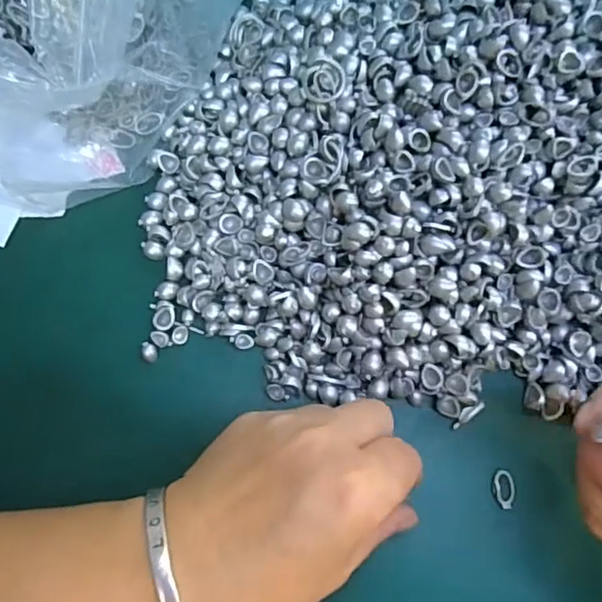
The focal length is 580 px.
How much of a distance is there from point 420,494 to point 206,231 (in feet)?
0.546

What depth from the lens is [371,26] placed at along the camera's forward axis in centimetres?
30.2

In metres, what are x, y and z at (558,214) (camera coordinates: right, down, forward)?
(0.121, -0.040, 0.281)

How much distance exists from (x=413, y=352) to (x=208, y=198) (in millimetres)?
128

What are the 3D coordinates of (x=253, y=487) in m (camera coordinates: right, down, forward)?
(-0.018, 0.070, 0.210)

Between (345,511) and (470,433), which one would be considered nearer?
(345,511)

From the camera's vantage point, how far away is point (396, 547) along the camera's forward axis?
0.884ft

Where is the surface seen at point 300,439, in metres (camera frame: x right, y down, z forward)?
(-0.001, 0.053, 0.217)

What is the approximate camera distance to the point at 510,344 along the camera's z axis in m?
0.281

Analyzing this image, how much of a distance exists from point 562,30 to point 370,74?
0.298 ft

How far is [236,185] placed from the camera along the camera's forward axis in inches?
11.53

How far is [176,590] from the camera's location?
194 millimetres

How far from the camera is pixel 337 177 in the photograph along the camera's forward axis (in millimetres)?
279

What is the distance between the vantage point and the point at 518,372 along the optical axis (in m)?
0.291

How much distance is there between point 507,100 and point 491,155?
1.09 inches

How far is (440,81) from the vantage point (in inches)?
11.30

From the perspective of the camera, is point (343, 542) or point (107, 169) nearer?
point (343, 542)

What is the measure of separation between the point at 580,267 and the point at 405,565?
16.3 centimetres

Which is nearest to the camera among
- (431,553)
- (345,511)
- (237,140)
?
(345,511)

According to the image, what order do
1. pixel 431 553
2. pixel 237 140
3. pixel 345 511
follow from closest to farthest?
pixel 345 511 < pixel 431 553 < pixel 237 140

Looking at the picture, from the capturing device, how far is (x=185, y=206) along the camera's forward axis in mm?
296

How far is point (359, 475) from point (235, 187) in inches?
6.21

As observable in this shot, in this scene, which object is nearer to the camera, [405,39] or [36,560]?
[36,560]
